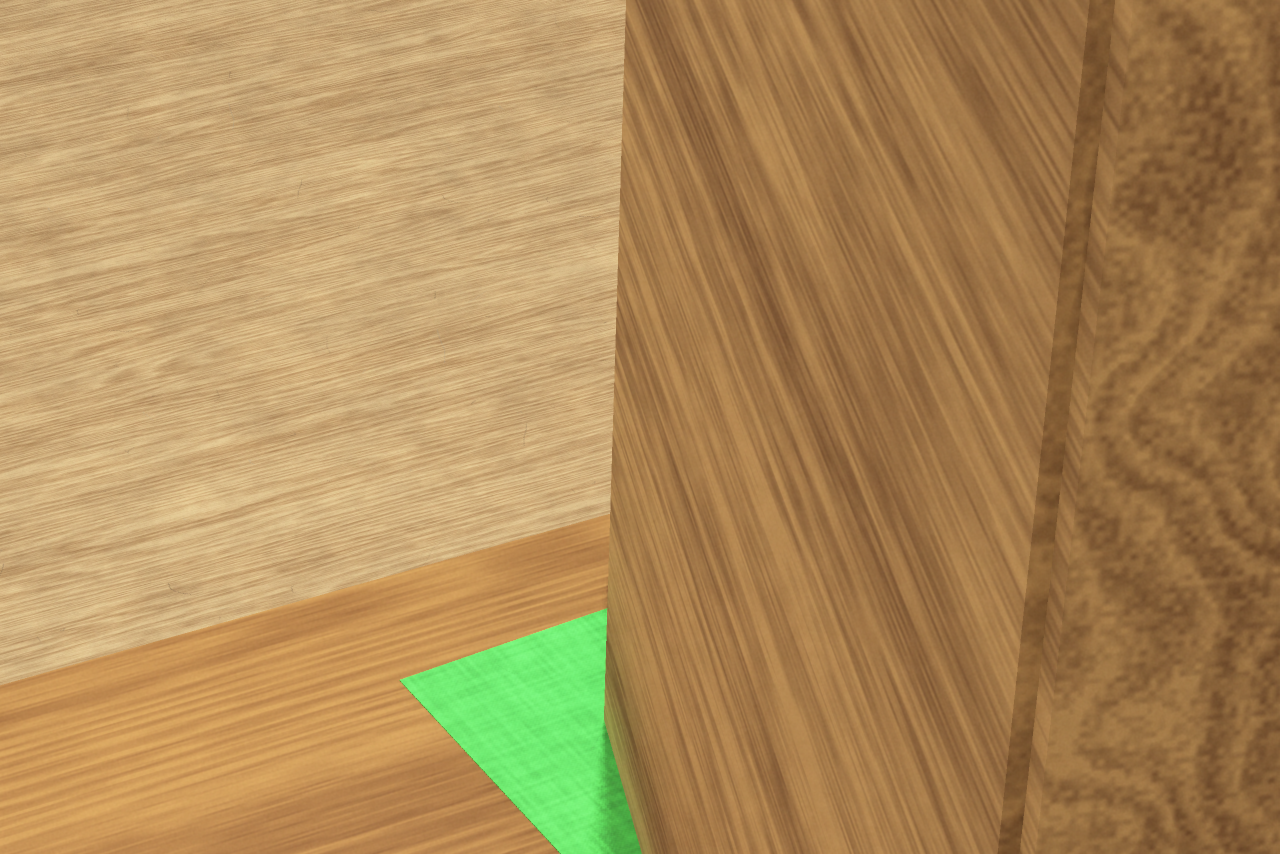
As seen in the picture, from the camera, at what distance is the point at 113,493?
2.431 m

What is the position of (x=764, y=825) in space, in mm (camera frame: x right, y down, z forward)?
(25, 80, 738)

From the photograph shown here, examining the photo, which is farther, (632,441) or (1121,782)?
(632,441)

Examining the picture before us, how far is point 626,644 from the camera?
894mm

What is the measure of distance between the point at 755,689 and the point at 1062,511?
22.2 cm

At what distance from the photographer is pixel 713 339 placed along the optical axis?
753 millimetres

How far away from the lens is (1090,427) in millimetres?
508

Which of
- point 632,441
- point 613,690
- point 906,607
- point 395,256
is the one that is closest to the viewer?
point 906,607

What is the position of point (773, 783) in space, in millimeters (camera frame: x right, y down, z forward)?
(26, 71, 726)

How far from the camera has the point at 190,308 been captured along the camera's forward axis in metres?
2.630

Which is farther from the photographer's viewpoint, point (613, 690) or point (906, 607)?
point (613, 690)

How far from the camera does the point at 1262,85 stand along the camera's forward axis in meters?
0.483

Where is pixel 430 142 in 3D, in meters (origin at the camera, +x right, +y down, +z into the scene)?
(-0.163, -0.221, 2.847)

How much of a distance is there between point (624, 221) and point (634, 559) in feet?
0.270

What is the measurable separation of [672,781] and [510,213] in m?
1.934

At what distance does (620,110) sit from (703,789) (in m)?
2.123

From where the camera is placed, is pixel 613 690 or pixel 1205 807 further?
pixel 613 690

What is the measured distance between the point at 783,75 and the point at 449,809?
0.296m

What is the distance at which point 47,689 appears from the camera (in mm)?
942

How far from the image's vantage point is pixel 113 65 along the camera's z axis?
293.9 centimetres

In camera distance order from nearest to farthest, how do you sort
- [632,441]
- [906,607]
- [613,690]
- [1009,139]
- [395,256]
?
[1009,139] → [906,607] → [632,441] → [613,690] → [395,256]

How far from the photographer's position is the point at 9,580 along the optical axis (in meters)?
2.345

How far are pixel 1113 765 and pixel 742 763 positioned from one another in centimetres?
22.0
